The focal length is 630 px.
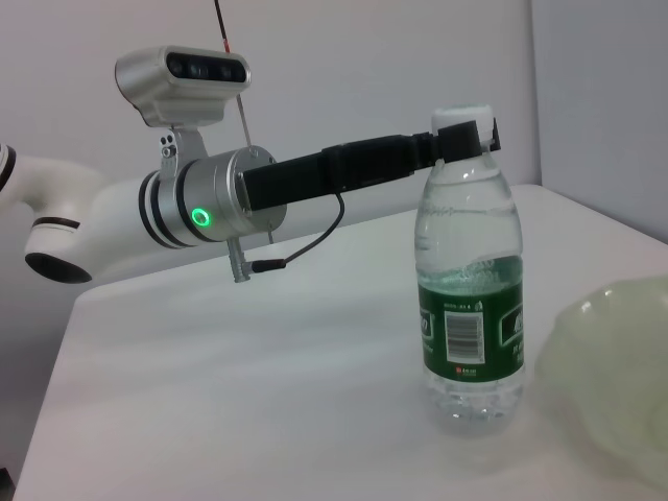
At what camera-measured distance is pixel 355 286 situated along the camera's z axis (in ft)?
2.117

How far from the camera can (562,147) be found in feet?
2.501

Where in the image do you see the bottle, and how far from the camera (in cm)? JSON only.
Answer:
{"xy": [471, 304], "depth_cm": 35.5}

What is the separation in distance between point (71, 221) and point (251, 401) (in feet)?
0.611

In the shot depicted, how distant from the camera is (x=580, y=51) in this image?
0.685 meters

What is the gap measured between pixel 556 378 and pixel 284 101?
473 mm

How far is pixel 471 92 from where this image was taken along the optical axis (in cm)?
77.8

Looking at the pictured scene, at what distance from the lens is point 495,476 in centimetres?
38.1

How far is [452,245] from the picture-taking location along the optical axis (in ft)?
1.169

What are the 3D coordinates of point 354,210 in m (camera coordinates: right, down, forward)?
(0.017, -0.054, 0.814)

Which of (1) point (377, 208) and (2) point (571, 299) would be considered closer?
(2) point (571, 299)

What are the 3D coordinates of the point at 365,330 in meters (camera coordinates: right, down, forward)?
(0.022, 0.070, 0.560)

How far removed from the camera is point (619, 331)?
17.21 inches

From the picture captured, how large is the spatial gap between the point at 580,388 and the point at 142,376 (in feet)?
1.168

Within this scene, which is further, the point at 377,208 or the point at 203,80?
the point at 377,208

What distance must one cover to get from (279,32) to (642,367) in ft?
1.649

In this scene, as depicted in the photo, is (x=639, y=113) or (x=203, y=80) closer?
(x=203, y=80)

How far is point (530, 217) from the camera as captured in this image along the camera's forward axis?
73.9cm
